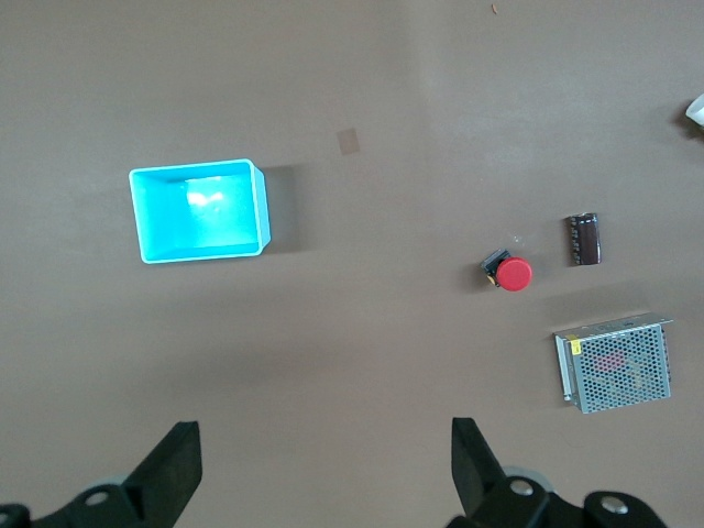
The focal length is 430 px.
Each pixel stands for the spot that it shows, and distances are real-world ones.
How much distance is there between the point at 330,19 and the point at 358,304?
0.352 m

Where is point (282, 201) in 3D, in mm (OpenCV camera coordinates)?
(-94, -85, 545)

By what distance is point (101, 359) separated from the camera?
0.589 m

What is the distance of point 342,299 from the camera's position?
56.2 centimetres

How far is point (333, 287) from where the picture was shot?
1.837 ft

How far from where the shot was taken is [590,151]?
52.0 cm

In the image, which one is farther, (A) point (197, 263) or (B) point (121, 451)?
(B) point (121, 451)

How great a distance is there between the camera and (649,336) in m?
0.518

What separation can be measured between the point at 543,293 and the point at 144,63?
58.2 centimetres

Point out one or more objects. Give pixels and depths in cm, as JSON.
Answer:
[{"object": "cyan box", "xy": [198, 210], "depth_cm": 55.0}]

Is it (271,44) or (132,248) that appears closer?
(271,44)

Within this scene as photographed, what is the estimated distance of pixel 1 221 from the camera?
1.851ft

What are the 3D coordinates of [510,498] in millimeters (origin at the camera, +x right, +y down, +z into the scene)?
(37, 55, 100)

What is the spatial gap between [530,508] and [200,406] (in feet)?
1.892

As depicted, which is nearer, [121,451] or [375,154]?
[375,154]

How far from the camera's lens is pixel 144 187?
48.9cm

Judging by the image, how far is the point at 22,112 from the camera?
21.29 inches

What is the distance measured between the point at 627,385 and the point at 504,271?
0.229m
